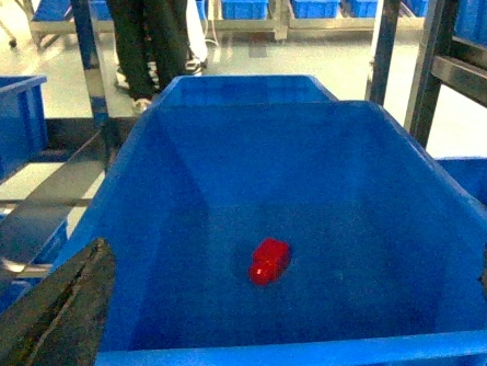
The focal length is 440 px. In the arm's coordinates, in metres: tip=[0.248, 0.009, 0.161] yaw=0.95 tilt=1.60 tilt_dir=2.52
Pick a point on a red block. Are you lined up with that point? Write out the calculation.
Red block: pixel (269, 260)
Spot straight below the gripper: below the picture
Offset right in the picture ≈ 0.004 m
Offset up in the picture ≈ 0.328 m
Picture right, in the arm's axes = (cos(yaw), sin(yaw)) = (cos(0.95), sin(0.95)) = (0.582, 0.813)
Picture up, in the arm's axes = (-sin(yaw), cos(yaw)) = (-0.813, 0.582)
Move = offset right · picture right + offset up · picture up = 0.004 · (0.582, 0.813) + 0.328 · (-0.813, 0.582) = (-0.264, 0.194) m
New position = tip + move = (0.248, 0.009) + (-0.264, 0.194) = (-0.016, 0.203) m
Length of the move = √((-0.264)² + 0.194²) = 0.328 m
Lined up (within 0.02 m)? 0.328 ≥ 0.02, so no
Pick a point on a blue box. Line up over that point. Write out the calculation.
Blue box: pixel (286, 358)
Spot straight below the gripper: below the picture
Offset right in the picture ≈ 0.006 m
Offset up in the picture ≈ 0.073 m
Picture right, in the arm's axes = (cos(yaw), sin(yaw)) = (cos(0.95), sin(0.95)) = (0.582, 0.813)
Picture up, in the arm's axes = (-sin(yaw), cos(yaw)) = (-0.813, 0.582)
Move = offset right · picture right + offset up · picture up = 0.006 · (0.582, 0.813) + 0.073 · (-0.813, 0.582) = (-0.056, 0.047) m
New position = tip + move = (0.248, 0.009) + (-0.056, 0.047) = (0.192, 0.056) m
Length of the move = √((-0.056)² + 0.047²) = 0.073 m
Lined up already (within 0.02 m)? 0.073 ≥ 0.02, so no
